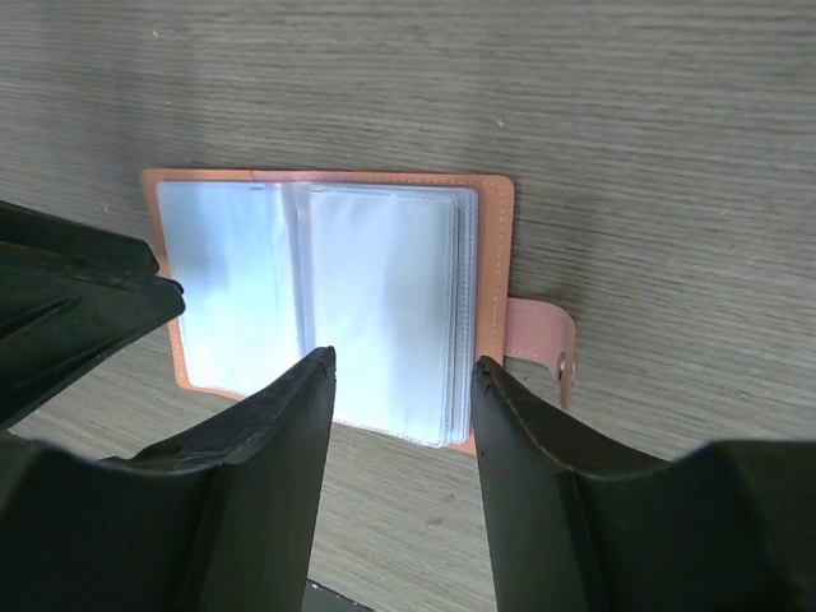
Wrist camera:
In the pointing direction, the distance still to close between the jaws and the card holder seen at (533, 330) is 0.022 m.
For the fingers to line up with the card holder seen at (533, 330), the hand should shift 0.045 m right.
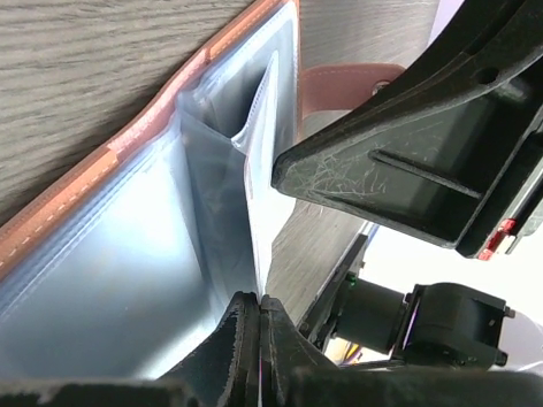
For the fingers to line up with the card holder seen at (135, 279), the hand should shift 0.031 m left.
